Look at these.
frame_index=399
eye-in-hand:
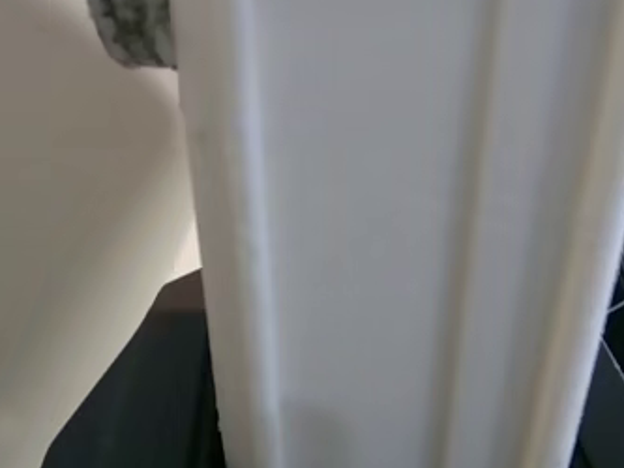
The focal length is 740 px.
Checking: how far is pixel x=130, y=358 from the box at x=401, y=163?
33 millimetres
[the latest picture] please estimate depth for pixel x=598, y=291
57 millimetres
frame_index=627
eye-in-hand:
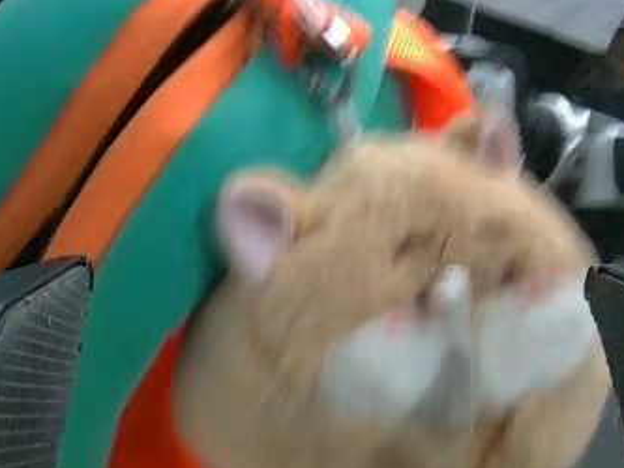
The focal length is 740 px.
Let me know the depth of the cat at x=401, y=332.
135 millimetres
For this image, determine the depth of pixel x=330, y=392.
134 millimetres
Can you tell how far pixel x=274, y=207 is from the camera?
137 millimetres
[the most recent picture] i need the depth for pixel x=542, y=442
142 millimetres
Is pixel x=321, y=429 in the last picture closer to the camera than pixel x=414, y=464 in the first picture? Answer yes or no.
No
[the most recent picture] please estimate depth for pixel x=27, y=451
78 millimetres
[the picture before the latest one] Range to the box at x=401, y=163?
56 millimetres
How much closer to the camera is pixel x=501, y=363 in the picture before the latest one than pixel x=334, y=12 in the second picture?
96 millimetres
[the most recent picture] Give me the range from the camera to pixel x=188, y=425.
147 millimetres
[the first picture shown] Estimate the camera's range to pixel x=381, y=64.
55 millimetres
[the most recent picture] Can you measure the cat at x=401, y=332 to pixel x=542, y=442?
36 millimetres
